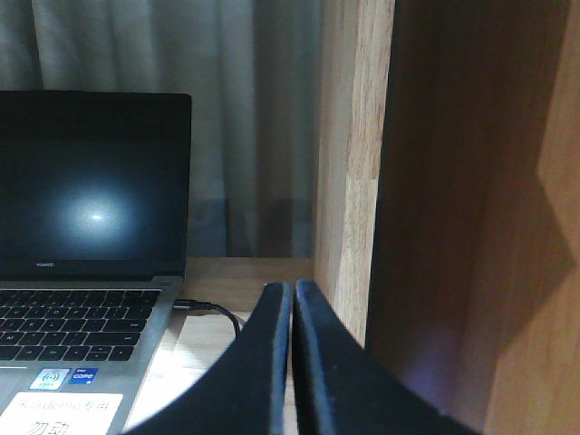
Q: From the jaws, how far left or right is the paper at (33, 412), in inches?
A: Maybe 7.1 in left.
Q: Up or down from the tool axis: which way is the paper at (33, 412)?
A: Move down.
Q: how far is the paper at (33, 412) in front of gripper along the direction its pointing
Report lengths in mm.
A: Looks like 147 mm.
